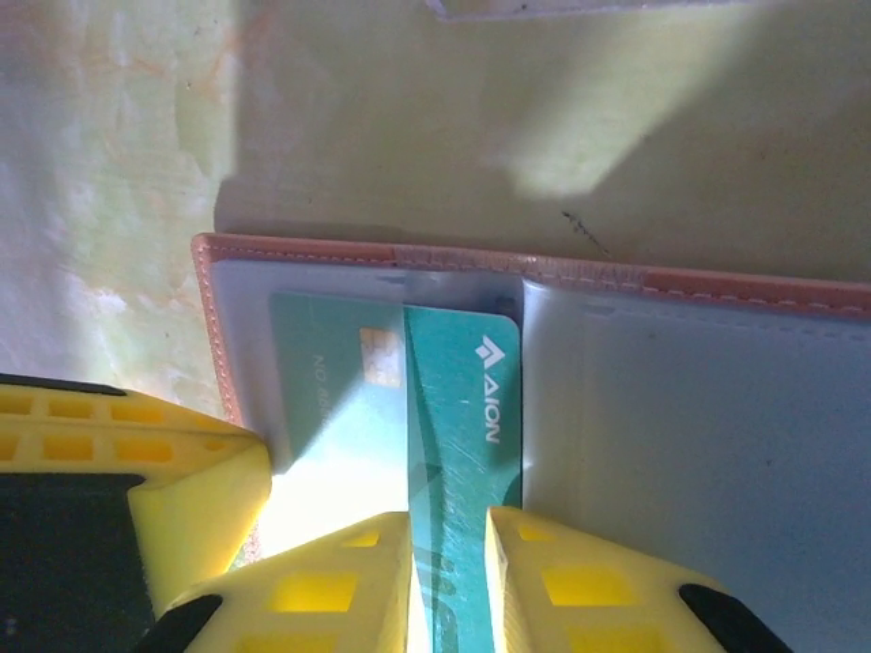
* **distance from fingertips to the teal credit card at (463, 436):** 1.8cm.
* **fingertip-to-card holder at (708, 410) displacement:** 3.5cm to the right, 3.1cm up and 0.8cm back.
